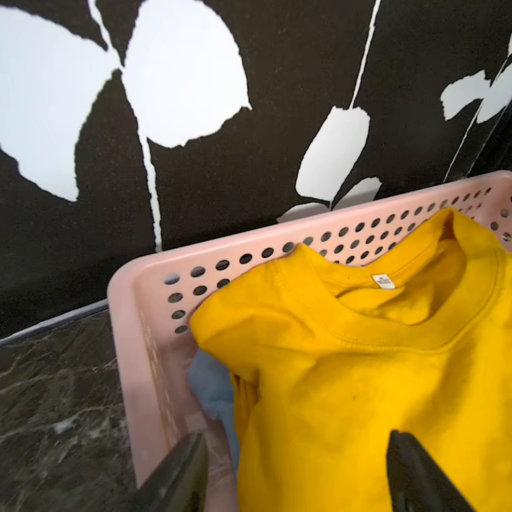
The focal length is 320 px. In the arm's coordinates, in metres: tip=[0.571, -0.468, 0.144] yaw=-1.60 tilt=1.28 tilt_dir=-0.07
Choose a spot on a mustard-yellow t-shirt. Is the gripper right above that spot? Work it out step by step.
Mustard-yellow t-shirt: pixel (443, 407)
Spot straight below the gripper: (277, 498)
Error right in the image ≈ 0.088 m
Error up in the image ≈ 0.043 m
Image right, in the arm's axes = (cos(yaw), sin(yaw)) = (cos(-1.60), sin(-1.60)) = (-0.029, -1.000)
Image up, in the arm's axes = (-sin(yaw), cos(yaw)) = (1.000, -0.029)
Move = error right × image right + error up × image up = 0.088 × (-0.029, -1.000) + 0.043 × (1.000, -0.029) = (0.040, -0.089) m
New position = tip + move = (0.571, -0.468) + (0.040, -0.089) = (0.611, -0.557) m
Length of the move = √(0.040² + (-0.089)²) = 0.098 m
Lined up (within 0.02 m)? 0.098 ≥ 0.02, so no
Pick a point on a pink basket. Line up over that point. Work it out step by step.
Pink basket: pixel (141, 282)
Spot straight below the gripper: (277, 498)
Error right in the image ≈ -0.079 m
Error up in the image ≈ 0.085 m
Image right, in the arm's axes = (cos(yaw), sin(yaw)) = (cos(-1.60), sin(-1.60)) = (-0.029, -1.000)
Image up, in the arm's axes = (-sin(yaw), cos(yaw)) = (1.000, -0.029)
Move = error right × image right + error up × image up = -0.079 × (-0.029, -1.000) + 0.085 × (1.000, -0.029) = (0.087, 0.077) m
New position = tip + move = (0.571, -0.468) + (0.087, 0.077) = (0.658, -0.391) m
Length of the move = √(0.087² + 0.077²) = 0.116 m
Lined up before moving (within 0.02 m)? 0.116 ≥ 0.02, so no
